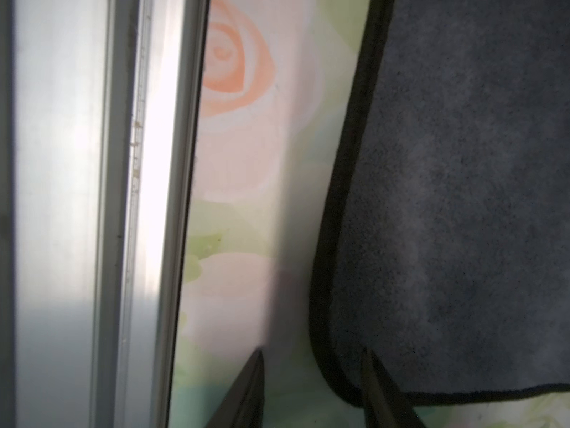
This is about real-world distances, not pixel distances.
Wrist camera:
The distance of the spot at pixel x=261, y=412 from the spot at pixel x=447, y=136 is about 12 cm.
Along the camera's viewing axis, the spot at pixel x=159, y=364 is 9 cm out.
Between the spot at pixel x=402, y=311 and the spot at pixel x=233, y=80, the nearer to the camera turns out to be the spot at pixel x=233, y=80.
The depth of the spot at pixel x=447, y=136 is 9 cm.
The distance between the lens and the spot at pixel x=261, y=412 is 9 cm.
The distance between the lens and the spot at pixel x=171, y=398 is 9 cm.
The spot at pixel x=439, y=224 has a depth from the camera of 10 cm.
